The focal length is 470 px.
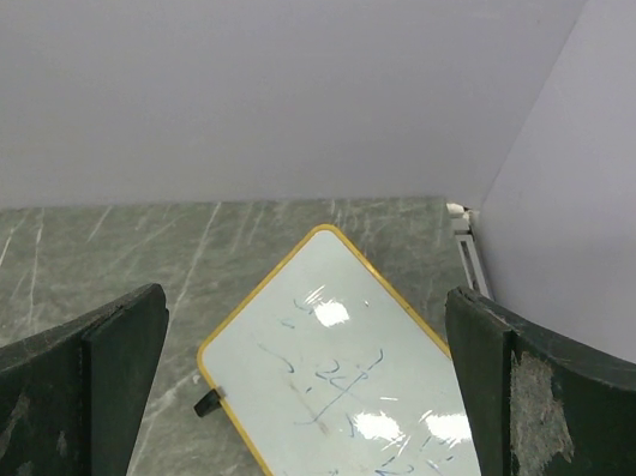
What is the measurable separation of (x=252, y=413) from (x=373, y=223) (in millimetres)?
307

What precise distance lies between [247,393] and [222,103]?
1.038 feet

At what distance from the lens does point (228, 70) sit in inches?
19.56

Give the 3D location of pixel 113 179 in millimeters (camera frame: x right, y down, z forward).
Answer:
(-269, -77, 621)

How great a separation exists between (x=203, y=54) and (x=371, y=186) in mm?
289

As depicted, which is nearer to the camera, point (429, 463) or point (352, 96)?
point (429, 463)

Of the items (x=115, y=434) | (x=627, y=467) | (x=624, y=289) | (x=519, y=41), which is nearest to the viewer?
(x=627, y=467)

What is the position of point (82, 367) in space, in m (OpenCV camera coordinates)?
(-0.048, 0.026, 0.095)

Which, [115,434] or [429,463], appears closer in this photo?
[115,434]

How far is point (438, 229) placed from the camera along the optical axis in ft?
2.157

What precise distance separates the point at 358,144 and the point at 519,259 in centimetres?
24.6

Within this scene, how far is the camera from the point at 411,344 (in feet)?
1.377

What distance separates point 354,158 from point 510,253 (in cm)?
23.5

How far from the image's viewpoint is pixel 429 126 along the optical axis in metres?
0.573

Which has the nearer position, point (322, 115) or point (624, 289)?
point (624, 289)

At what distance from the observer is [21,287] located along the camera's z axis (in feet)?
1.907

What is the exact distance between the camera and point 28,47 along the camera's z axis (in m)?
0.462

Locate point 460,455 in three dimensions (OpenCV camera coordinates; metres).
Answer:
(0.117, 0.179, 0.385)

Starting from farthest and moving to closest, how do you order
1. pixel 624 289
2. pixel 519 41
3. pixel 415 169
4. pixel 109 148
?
pixel 415 169, pixel 109 148, pixel 519 41, pixel 624 289

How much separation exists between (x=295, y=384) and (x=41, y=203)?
44.9cm

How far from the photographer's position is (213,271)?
60.5cm

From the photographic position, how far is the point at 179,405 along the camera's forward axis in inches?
19.97

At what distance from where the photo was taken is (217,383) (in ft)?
1.612
